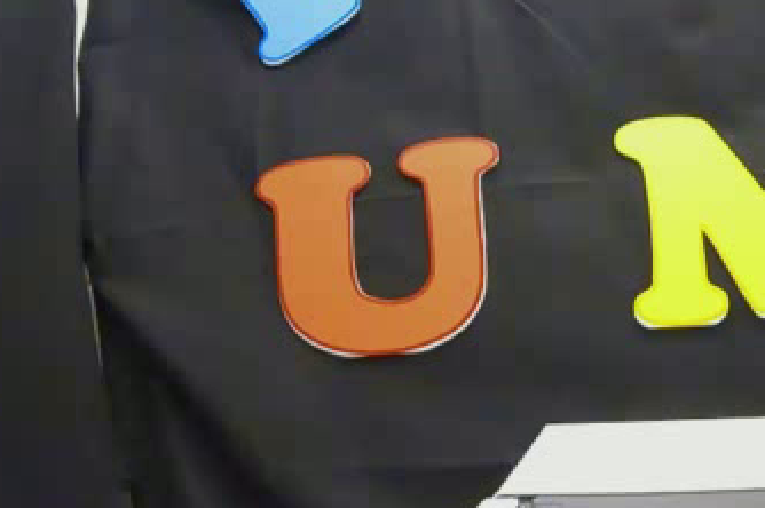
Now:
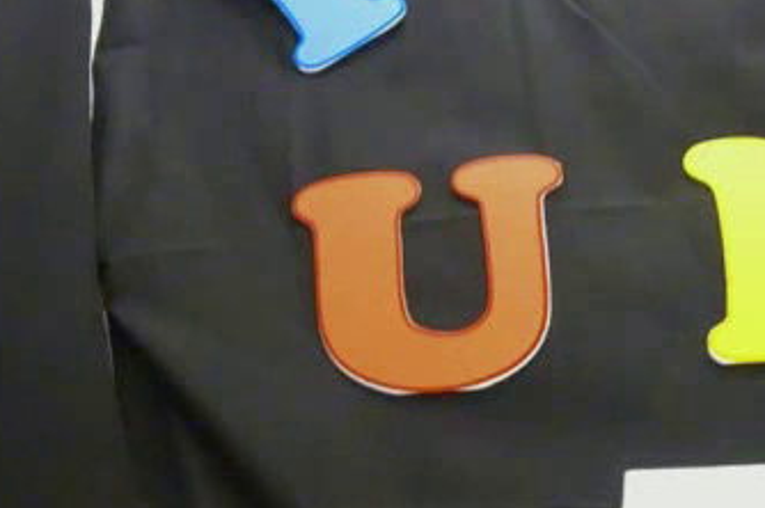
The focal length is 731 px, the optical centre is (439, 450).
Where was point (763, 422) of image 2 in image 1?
[691, 383]
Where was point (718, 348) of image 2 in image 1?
[643, 314]
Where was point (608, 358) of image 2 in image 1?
[542, 323]
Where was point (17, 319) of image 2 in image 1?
[9, 295]
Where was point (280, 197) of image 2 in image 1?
[246, 180]
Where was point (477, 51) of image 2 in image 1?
[425, 41]
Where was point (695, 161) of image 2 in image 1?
[625, 139]
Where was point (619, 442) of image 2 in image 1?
[553, 402]
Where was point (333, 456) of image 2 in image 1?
[291, 415]
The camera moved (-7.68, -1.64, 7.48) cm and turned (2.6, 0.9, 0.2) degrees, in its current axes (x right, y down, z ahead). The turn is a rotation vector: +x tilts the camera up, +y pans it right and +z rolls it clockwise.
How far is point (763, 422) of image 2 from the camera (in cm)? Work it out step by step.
Match in image 1: (691, 383)
Lens distortion: too large to triangulate
Estimated depth ≈ 75.2 cm
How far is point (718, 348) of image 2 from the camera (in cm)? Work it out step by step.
Match in image 1: (643, 314)
Lens distortion: too large to triangulate
Estimated depth ≈ 74.8 cm
